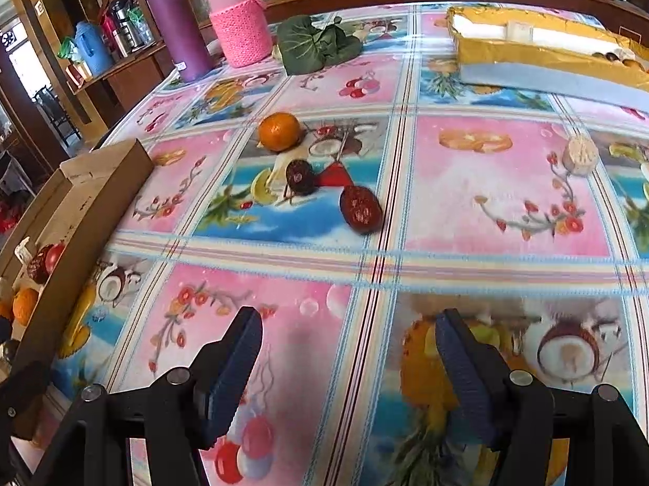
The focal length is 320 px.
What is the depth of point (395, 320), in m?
0.144
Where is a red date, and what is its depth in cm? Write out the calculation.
Location: (360, 207)
Edges: (349, 185), (372, 234)
Apparent size = sqrt((372 - 349)**2 + (234 - 185)**2) = 54 px
Actual size ~ 3.1 cm
Depth = focal length * actual size / apparent size = 320 * 3.1 / 54 = 18.4 cm
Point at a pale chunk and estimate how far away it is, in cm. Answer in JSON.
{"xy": [581, 155], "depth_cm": 16.1}
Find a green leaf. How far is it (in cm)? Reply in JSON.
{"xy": [319, 43], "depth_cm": 34.6}
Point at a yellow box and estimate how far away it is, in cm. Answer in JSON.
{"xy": [572, 58], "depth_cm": 19.9}
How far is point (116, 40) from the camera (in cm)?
121.9
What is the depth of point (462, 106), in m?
0.242
